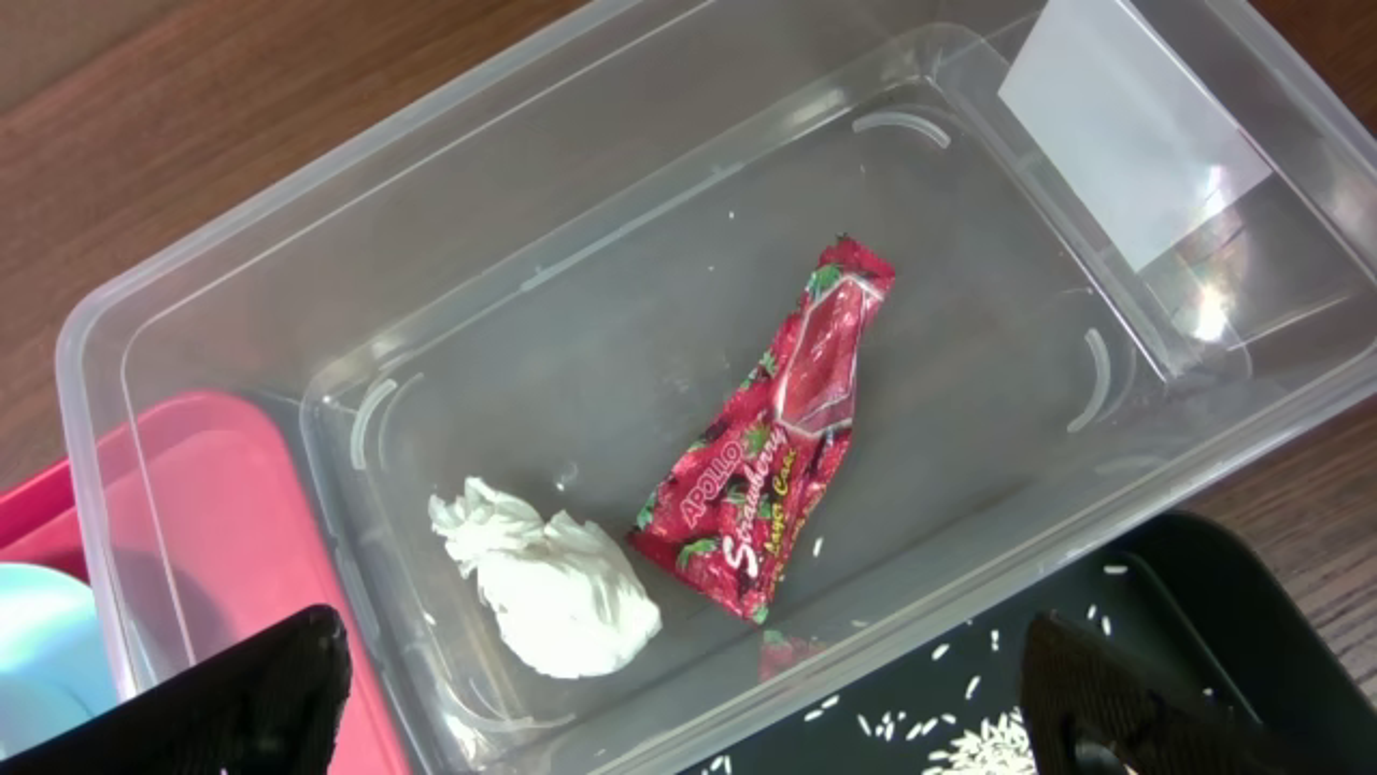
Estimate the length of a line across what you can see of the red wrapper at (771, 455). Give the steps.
Physical size ≈ 13.2 cm
Opposite edges: (691, 584), (888, 268)
Size in the image = √((888 - 691)² + (584 - 268)²) = 372 px
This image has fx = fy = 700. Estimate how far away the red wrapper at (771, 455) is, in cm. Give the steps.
Depth = focal length × physical size / size in the image = 700 × 13.2 / 372 = 24.8 cm
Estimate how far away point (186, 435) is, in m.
0.22
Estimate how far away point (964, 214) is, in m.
0.27
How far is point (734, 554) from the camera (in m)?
0.24
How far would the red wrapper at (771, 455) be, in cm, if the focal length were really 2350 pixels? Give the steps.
Depth = focal length × physical size / size in the image = 2350 × 13.2 / 372 = 83.4 cm
